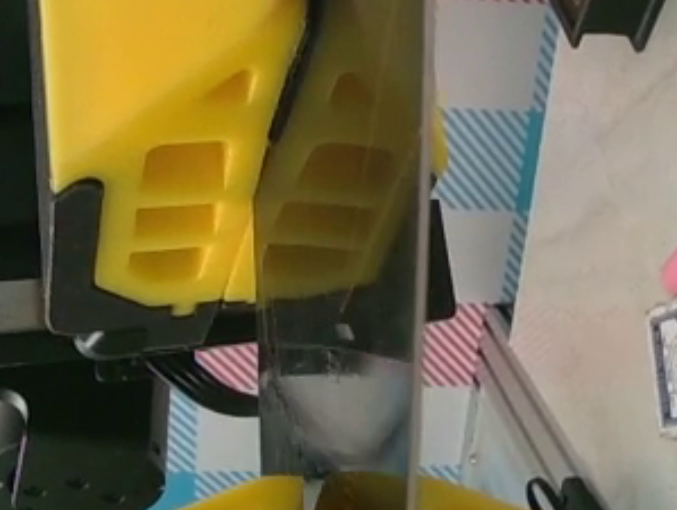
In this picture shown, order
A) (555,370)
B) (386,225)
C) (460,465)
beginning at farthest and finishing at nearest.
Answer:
(460,465), (555,370), (386,225)

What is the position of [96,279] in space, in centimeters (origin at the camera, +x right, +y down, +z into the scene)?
(-3.3, 0.3, 12.0)

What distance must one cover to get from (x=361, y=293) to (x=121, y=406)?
197 millimetres

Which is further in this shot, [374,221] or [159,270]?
[159,270]

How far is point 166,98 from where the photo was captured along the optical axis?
9.4 centimetres

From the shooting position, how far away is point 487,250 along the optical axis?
2.532 feet

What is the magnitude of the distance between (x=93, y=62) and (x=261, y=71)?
0.063ft

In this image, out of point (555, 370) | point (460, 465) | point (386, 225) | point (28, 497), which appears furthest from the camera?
point (460, 465)

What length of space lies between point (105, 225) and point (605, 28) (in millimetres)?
450

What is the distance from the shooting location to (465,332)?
0.801 metres

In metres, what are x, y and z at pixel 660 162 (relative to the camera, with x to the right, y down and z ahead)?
(0.179, -0.052, 0.494)

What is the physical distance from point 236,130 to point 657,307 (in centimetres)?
40.2

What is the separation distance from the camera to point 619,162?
0.544m

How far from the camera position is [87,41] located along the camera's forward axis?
0.097m

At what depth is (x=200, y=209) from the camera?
11.6 cm

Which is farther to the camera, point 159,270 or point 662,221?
point 662,221

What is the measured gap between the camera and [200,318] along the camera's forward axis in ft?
0.450

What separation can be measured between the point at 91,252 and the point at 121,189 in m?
0.014

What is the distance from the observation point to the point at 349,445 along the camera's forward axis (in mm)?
84

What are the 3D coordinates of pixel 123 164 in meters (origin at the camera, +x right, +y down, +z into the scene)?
(-0.024, -0.010, 0.101)

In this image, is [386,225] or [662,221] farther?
[662,221]

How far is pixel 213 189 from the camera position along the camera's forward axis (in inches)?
4.36

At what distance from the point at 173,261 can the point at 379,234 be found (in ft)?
0.187
